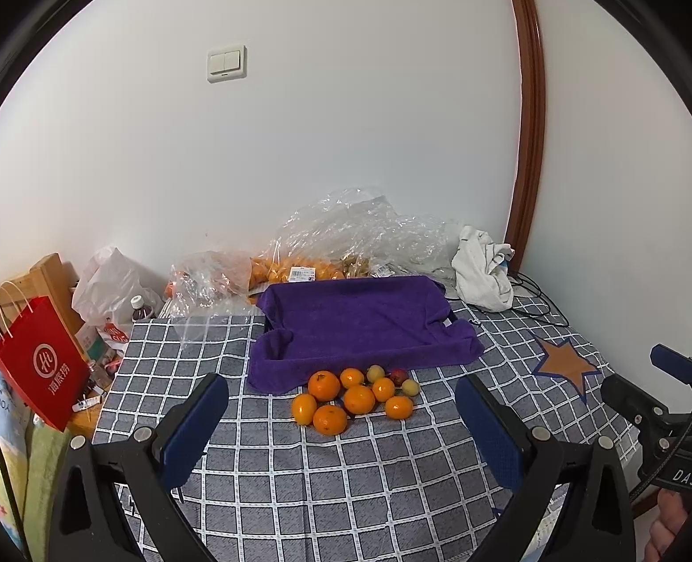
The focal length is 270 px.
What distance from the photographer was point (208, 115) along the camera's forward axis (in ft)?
1.557

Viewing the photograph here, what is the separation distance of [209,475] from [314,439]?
140 millimetres

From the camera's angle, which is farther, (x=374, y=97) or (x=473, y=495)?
(x=374, y=97)

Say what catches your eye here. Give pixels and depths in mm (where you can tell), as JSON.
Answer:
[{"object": "red paper bag", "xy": [38, 362]}, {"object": "purple towel-lined tray", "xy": [360, 321], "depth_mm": 484}]

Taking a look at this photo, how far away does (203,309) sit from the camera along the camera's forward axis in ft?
1.517

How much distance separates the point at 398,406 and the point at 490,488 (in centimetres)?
16.8

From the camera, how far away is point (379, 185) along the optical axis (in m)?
0.634

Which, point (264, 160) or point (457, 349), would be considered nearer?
point (457, 349)

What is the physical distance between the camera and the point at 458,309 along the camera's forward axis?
1.720ft

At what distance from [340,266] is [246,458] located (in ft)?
1.496

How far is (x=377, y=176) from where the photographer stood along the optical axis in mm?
622

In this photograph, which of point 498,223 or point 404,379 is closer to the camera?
point 404,379

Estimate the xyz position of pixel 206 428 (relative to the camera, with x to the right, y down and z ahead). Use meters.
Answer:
(-0.051, 0.053, 0.079)

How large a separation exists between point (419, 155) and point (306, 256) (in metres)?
0.379

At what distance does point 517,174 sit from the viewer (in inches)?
25.91

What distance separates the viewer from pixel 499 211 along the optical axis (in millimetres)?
717

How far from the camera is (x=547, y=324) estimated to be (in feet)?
1.587

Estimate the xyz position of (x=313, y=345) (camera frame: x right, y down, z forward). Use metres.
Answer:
(-0.053, 0.104, 0.427)
